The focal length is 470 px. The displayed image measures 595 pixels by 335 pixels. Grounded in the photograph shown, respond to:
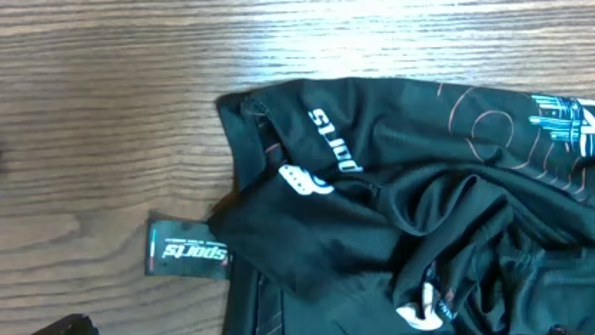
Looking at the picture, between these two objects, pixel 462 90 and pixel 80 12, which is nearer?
pixel 80 12

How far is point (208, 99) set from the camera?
0.24m

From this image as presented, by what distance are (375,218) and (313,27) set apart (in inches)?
4.04

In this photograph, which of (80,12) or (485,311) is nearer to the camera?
(80,12)

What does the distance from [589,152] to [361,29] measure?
0.15m

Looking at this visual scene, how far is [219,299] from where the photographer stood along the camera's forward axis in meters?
0.26

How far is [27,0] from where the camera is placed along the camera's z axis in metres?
0.22

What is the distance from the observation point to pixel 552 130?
0.824 ft

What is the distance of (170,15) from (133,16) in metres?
0.02

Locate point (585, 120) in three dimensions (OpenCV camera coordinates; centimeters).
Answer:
(16.3, -2.6, 25.3)

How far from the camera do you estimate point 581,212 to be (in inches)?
9.87

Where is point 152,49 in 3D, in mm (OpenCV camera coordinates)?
(-70, -57, 231)

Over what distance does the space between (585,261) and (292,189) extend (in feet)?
0.57

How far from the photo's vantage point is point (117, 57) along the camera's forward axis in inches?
9.06

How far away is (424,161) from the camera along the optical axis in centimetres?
24.6

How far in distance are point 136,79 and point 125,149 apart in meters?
0.04

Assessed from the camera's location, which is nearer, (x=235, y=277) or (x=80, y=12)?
(x=80, y=12)

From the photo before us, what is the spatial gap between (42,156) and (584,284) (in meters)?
0.30

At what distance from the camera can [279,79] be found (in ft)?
0.78

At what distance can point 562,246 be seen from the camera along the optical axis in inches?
10.24

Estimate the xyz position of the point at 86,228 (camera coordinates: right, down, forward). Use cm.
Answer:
(-10.7, 3.1, 24.1)
